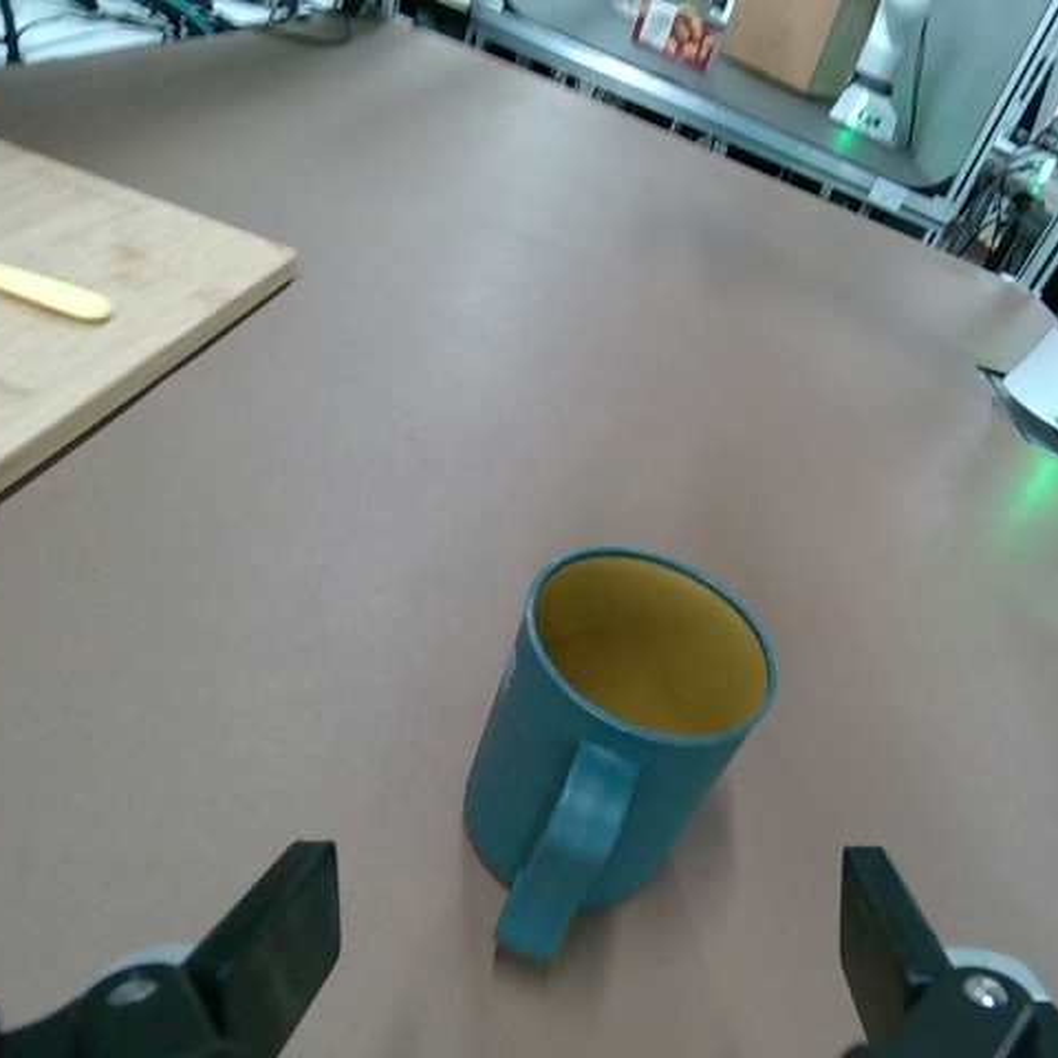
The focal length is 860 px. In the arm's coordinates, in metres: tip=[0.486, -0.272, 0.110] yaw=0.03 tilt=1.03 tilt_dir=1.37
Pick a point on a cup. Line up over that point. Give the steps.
Cup: pixel (622, 739)
Going straight down, the gripper lands: below the picture
Offset right in the picture ≈ 0.015 m
Offset up in the picture ≈ 0.052 m
Picture right, in the arm's axes = (cos(yaw), sin(yaw)) = (cos(0.03), sin(0.03)) = (1.000, 0.030)
Picture up, in the arm's axes = (-sin(yaw), cos(yaw)) = (-0.030, 1.000)
Move = offset right × picture right + offset up × picture up = 0.015 × (1.000, 0.030) + 0.052 × (-0.030, 1.000) = (0.013, 0.052) m
Goal = tip + move = (0.486, -0.272) + (0.013, 0.052) = (0.499, -0.220) m
Distance to move = √(0.013² + 0.052²) = 0.054 m
Lined up before the move (within 0.02 m)? 0.054 ≥ 0.02, so no
